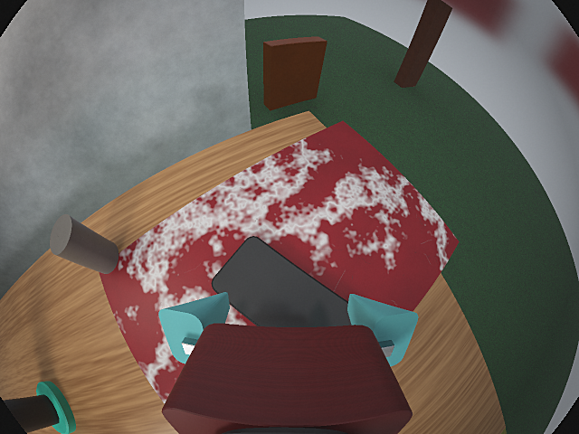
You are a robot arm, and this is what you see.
[INFO] the cylinder @ (82,245) compared to the point at (71,159), nearer: cylinder @ (82,245)
[INFO] the point at (398,368) compared to the point at (148,215), nearer: point at (398,368)
[INFO] the point at (240,11) compared to the point at (450,355), nearer: point at (450,355)
[INFO] the point at (104,246) compared to the point at (444,291), nearer: point at (104,246)
[INFO] straight-line distance the point at (148,215) to the phone @ (277,290) (inches): 7.0
[INFO] distance camera to the phone @ (277,290) (inches): 7.5
